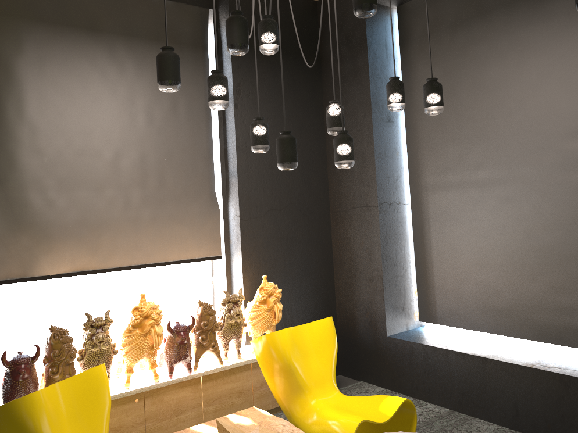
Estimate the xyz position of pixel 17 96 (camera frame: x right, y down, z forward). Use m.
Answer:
(-2.04, -0.90, 3.81)

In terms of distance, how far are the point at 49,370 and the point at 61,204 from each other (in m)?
1.26

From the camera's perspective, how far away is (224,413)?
415 centimetres

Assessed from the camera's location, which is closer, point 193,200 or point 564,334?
point 564,334

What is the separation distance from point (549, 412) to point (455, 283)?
1.32m

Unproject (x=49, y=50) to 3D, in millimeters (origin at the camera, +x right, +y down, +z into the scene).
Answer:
(-1880, -1300, 3953)

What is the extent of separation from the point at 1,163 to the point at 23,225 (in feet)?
1.57

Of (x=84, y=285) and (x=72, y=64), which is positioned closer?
(x=72, y=64)

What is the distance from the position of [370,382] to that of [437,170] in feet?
7.00

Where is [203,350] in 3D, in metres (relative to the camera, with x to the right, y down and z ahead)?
(-0.66, 1.02, 4.03)

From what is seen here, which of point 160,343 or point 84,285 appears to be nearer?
point 160,343

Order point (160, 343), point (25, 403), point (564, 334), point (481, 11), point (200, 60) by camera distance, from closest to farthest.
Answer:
point (25, 403)
point (160, 343)
point (564, 334)
point (481, 11)
point (200, 60)

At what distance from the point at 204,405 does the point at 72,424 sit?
1383 mm

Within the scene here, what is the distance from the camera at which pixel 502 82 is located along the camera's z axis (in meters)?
4.23

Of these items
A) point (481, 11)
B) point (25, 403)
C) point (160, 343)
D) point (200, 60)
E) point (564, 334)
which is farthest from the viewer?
point (200, 60)

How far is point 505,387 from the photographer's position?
3940mm

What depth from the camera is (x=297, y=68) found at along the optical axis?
5179mm

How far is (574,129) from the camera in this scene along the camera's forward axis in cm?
380

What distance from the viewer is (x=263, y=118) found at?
3.35 meters

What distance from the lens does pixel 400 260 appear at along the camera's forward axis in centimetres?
502

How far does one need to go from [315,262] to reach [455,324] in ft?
4.69

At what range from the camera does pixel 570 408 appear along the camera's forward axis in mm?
3569

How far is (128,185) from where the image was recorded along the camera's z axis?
14.2 ft
